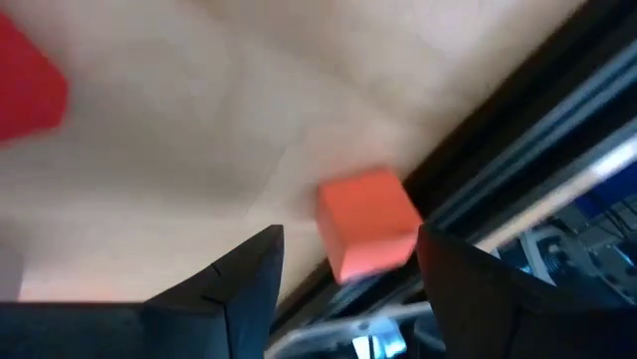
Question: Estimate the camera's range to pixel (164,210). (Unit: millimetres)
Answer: 111 millimeters

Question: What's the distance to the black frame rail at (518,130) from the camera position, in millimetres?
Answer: 108 millimeters

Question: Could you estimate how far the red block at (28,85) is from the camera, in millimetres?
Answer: 57 millimeters

